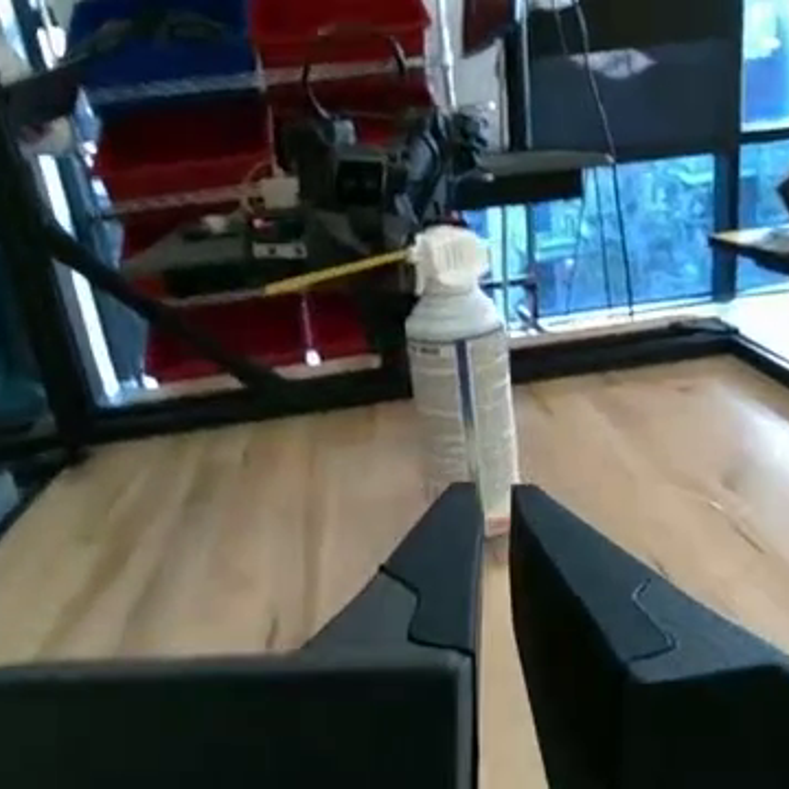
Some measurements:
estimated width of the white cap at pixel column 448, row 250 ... 5 cm
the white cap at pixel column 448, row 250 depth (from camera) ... 45 cm
